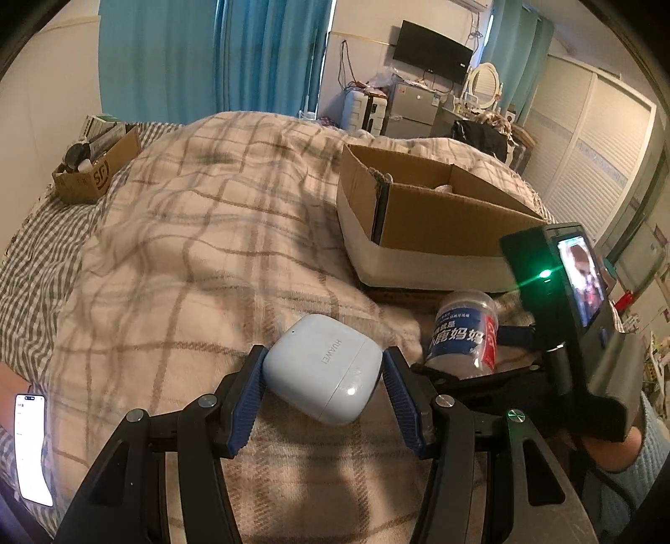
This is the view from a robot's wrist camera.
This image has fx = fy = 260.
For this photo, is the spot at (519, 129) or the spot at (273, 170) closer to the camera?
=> spot at (273, 170)
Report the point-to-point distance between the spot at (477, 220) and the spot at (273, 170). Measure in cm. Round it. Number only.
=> 26
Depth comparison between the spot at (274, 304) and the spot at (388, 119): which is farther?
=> spot at (388, 119)
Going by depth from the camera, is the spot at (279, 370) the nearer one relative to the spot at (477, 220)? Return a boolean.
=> true
